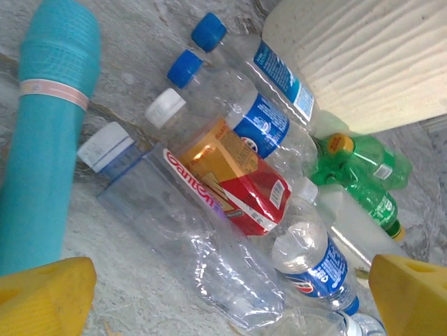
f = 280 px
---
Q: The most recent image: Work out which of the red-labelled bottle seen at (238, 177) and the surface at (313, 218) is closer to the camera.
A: the red-labelled bottle seen at (238, 177)
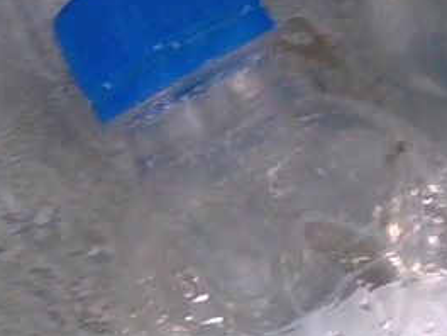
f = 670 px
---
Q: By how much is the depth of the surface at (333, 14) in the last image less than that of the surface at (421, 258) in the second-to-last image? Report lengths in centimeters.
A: 34.8 centimeters
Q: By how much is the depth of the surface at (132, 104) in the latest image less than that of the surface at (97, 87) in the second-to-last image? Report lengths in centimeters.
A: 12.3 centimeters
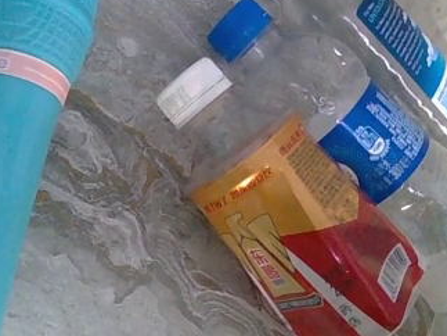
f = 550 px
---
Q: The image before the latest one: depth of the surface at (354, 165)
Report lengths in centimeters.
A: ~9.3 centimeters
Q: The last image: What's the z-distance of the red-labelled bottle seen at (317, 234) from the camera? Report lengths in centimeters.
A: ~20.8 centimeters
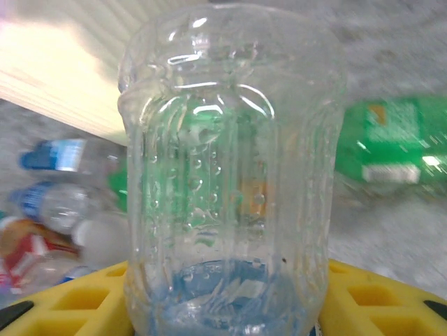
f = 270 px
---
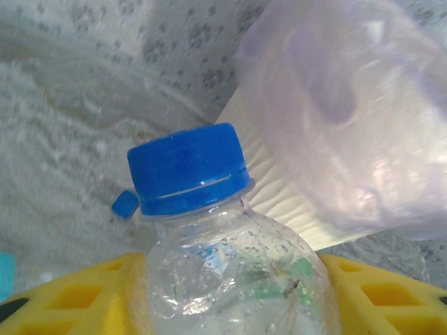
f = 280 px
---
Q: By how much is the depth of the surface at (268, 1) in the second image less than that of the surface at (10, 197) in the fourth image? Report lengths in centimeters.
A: 30.4 centimeters
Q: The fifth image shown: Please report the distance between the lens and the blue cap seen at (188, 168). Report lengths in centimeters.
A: ~6.7 centimeters
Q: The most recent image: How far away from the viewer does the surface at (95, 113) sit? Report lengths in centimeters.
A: ~39.1 centimeters
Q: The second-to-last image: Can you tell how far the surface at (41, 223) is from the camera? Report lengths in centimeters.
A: ~32.0 centimeters
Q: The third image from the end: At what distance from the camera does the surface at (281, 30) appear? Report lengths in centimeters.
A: ~25.6 centimeters
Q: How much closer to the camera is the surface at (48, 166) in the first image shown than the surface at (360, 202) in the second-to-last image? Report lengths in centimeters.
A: 7.2 centimeters
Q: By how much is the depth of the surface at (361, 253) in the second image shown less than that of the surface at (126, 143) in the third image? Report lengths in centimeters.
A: 15.3 centimeters
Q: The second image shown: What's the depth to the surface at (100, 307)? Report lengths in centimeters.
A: ~12.0 centimeters
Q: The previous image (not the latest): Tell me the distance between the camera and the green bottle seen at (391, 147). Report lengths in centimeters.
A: ~16.9 centimeters
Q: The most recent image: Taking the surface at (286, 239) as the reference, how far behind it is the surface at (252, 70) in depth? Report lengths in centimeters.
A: ~16.1 centimeters
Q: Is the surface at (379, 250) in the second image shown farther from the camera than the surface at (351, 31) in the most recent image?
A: no
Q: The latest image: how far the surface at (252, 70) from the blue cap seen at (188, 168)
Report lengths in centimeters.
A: ~19.5 centimeters
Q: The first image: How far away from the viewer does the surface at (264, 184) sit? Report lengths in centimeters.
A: ~21.3 centimeters
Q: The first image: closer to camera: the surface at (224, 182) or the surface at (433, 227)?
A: the surface at (224, 182)
